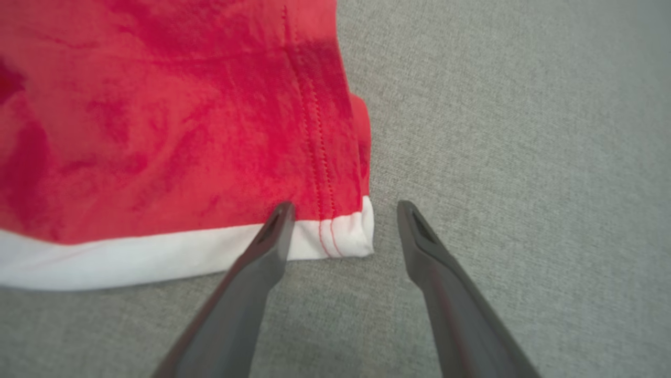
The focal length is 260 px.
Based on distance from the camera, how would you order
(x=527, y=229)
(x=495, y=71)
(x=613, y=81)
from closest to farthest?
(x=527, y=229) → (x=495, y=71) → (x=613, y=81)

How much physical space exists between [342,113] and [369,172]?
27 millimetres

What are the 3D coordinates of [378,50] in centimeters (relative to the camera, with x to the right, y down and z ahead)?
(2.2, -7.0, 12.9)

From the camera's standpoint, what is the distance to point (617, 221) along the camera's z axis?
0.14 m

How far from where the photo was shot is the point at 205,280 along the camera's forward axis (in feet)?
0.30

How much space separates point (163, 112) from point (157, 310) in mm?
73

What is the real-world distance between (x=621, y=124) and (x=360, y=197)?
19.5 cm

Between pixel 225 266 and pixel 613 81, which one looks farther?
pixel 613 81

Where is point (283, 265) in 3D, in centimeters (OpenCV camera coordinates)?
(-1.7, 2.7, 8.8)

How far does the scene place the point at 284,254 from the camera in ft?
0.29

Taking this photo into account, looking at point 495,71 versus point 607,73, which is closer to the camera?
point 495,71

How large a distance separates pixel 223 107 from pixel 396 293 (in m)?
0.10

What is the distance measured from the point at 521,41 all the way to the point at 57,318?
0.27 metres

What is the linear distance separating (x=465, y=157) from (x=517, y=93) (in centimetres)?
6.0

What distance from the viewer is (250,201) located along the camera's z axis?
0.10 m

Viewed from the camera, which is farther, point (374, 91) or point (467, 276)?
point (374, 91)

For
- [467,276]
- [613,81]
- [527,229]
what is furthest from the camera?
[613,81]

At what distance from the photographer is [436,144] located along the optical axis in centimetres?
12.1

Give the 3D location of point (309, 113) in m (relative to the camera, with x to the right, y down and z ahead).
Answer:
(-0.010, -0.028, 0.097)

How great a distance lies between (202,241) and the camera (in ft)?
0.30

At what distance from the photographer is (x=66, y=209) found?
0.282 feet

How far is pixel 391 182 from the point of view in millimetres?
111

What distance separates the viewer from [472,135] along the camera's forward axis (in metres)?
0.13
